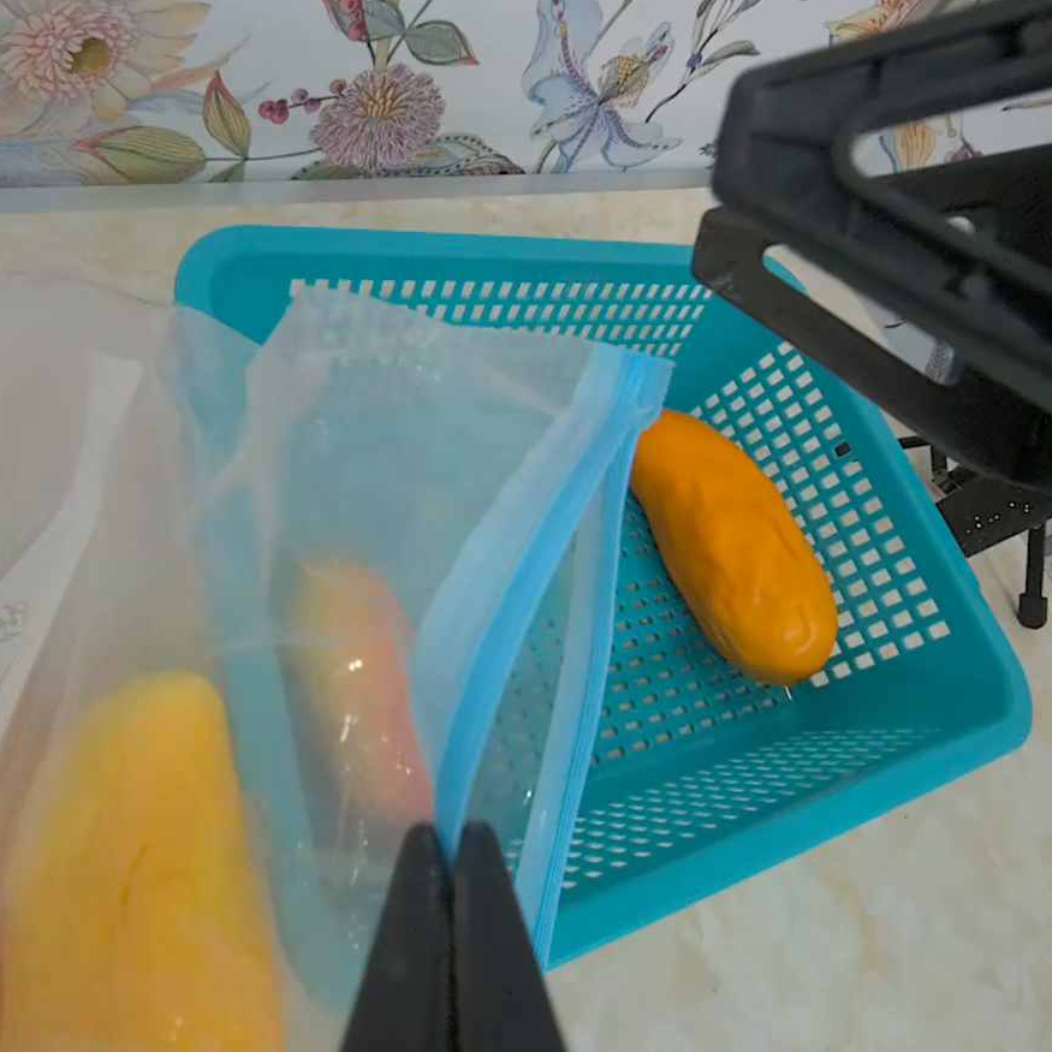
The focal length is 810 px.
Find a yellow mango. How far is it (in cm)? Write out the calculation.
Position in the image: (741, 562)
Edge pixels: (674, 581), (791, 513)
Size in the image = √((791 - 674)² + (581 - 513)²) = 135 px
True size ≈ 6.7 cm
Distance = focal length · true size / size in the image = 810 · 6.7 / 135 = 40.2 cm
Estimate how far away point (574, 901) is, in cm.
24.5
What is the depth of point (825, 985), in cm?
37.2
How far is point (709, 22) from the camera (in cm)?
57.2
